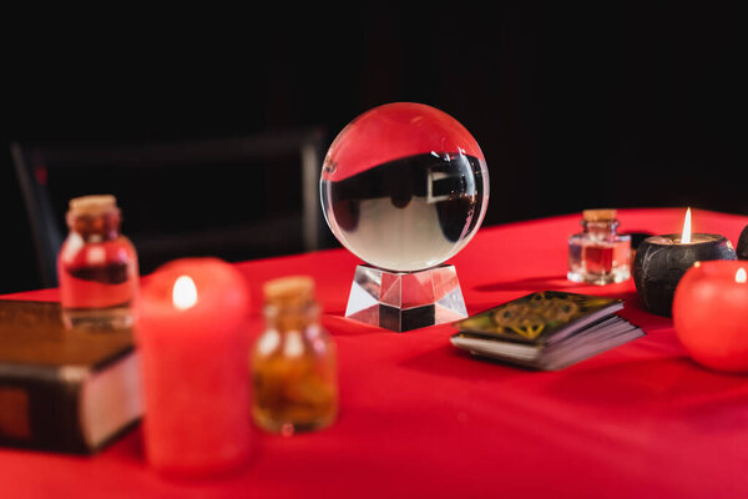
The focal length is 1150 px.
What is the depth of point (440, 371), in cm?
66.8
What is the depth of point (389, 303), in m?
0.745
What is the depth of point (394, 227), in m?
0.740
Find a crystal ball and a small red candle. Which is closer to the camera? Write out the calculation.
Crystal ball: pixel (404, 186), depth ≈ 73.3 cm
Small red candle: pixel (195, 366), depth ≈ 53.0 cm
Depths: 53.0 < 73.3
Closer: small red candle
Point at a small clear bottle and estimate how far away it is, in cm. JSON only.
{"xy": [293, 362], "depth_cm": 56.6}
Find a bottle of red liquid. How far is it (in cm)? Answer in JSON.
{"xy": [97, 267], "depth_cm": 64.5}
